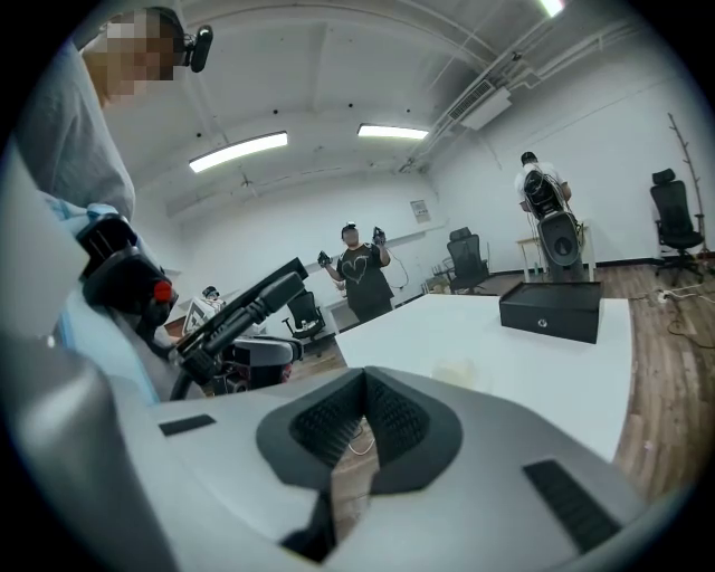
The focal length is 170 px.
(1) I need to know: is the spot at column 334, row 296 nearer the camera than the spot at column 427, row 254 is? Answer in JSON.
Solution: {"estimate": true}
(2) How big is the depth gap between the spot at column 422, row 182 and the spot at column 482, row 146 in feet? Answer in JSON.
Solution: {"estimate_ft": 4.3}
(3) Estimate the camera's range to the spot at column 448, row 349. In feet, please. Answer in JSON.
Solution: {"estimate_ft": 1.2}
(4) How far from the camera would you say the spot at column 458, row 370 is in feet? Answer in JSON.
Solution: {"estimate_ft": 1.0}
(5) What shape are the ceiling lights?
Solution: They are long, narrow rectangles.
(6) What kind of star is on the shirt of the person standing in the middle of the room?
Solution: It isn't a star; the shirt has a heart outline on it.
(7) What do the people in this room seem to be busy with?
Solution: Operating or testing robots
